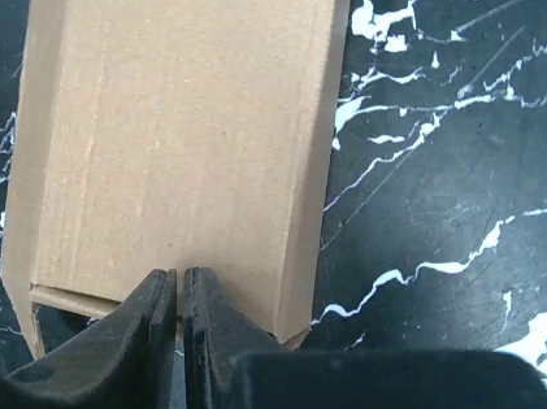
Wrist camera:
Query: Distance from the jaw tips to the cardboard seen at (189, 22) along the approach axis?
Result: 6.8 centimetres
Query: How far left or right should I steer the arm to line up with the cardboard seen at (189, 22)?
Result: right by 0.4 centimetres
